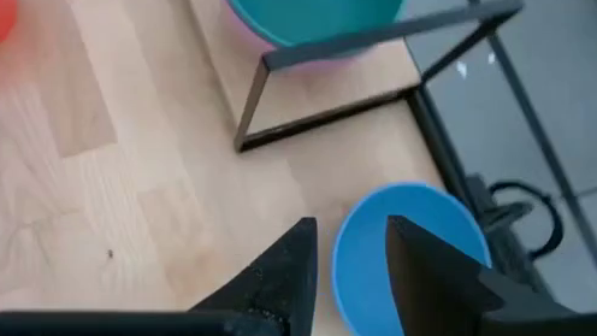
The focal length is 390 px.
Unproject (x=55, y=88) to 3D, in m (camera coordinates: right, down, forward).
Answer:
(-0.216, -0.071, 0.351)

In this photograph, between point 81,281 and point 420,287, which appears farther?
point 81,281

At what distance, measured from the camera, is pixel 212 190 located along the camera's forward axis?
0.365 meters

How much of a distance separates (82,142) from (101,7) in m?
0.135

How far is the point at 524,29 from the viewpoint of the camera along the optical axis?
1680mm

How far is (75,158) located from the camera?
343 mm

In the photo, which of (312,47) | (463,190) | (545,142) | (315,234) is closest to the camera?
(315,234)

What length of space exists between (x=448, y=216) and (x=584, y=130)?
170.8cm

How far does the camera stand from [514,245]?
0.721 meters

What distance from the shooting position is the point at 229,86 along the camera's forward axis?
13.83 inches

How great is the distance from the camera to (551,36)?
1.713 m

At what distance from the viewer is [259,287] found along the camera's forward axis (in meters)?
0.066

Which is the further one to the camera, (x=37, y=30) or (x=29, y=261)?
(x=37, y=30)

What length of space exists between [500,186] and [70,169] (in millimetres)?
1253

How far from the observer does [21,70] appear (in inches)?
13.67

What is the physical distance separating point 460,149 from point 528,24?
75.8 cm

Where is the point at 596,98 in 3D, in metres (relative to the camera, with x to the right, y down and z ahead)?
(1.351, -0.317, 1.694)

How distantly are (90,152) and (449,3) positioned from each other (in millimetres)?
1649

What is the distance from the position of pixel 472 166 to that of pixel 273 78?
1.279 m

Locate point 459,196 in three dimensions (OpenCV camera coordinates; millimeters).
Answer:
(175, 31, 417)

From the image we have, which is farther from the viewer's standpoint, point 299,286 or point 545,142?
point 545,142

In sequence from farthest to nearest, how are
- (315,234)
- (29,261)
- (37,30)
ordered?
(37,30), (29,261), (315,234)

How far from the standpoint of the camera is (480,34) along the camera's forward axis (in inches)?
11.75
